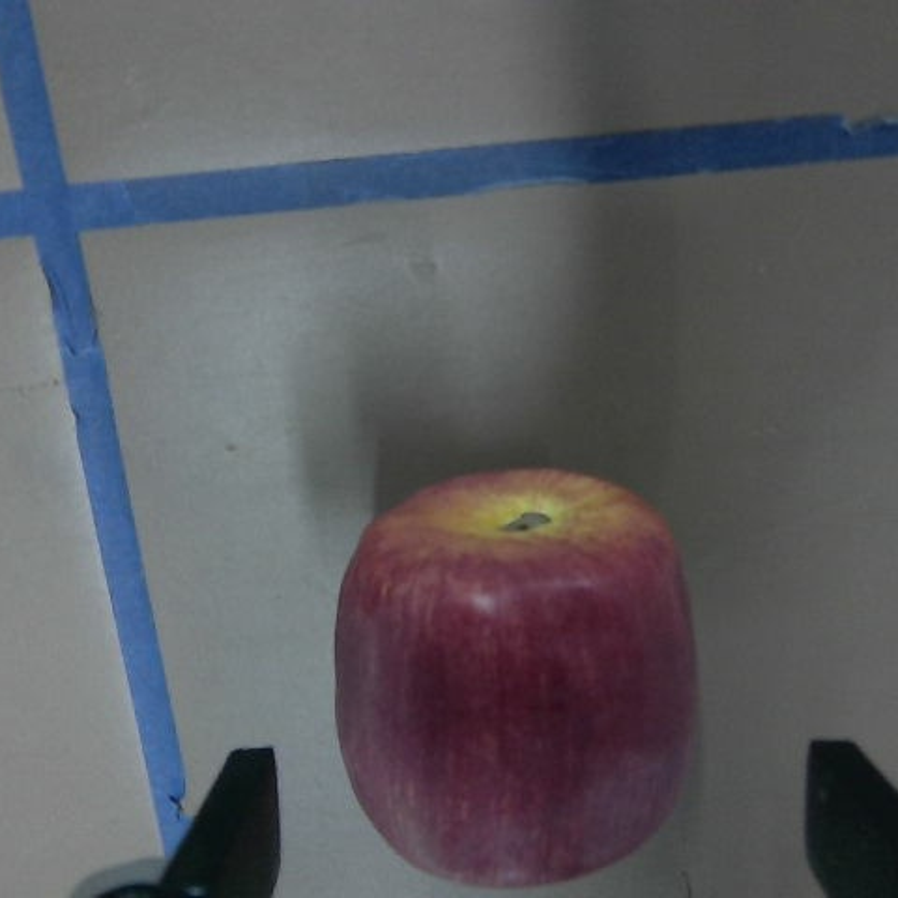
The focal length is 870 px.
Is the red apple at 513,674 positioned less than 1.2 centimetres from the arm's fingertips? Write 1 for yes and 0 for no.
0
